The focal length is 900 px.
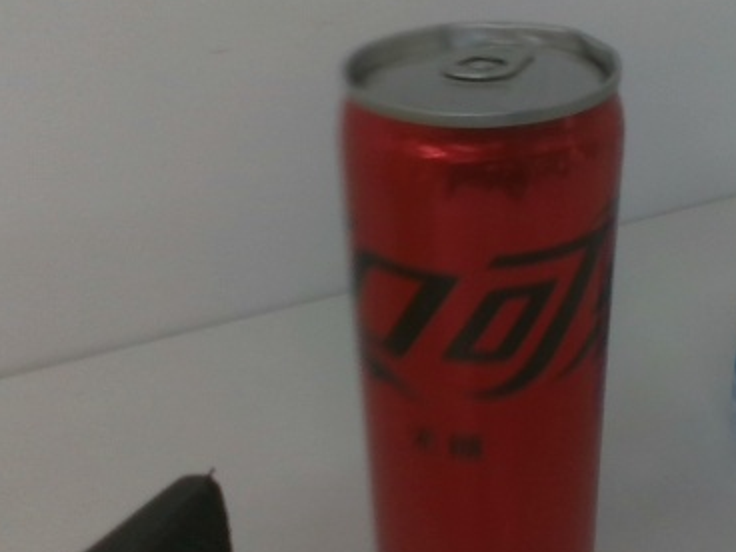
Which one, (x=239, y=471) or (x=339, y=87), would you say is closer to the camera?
(x=239, y=471)

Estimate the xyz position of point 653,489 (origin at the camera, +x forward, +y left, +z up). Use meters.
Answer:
(0.280, -0.091, -0.068)

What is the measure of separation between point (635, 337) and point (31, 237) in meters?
0.232

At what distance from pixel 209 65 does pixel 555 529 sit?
218 millimetres

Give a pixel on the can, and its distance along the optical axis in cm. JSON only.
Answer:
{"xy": [479, 343], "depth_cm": 16.5}

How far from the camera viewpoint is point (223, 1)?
331mm

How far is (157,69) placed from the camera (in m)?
0.335

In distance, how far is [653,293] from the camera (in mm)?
383

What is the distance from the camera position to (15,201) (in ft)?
1.119

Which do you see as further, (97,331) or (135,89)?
(97,331)

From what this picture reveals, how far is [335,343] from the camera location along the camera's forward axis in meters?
0.364

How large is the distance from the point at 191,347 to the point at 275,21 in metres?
0.130

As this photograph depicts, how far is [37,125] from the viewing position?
33.1 centimetres

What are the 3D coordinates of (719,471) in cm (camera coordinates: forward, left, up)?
(28.4, -11.4, -6.4)

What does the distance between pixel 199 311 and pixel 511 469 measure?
0.757 feet

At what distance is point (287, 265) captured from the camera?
39.3cm

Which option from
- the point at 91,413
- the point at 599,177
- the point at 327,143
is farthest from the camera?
the point at 327,143

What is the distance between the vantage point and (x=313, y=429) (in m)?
0.321
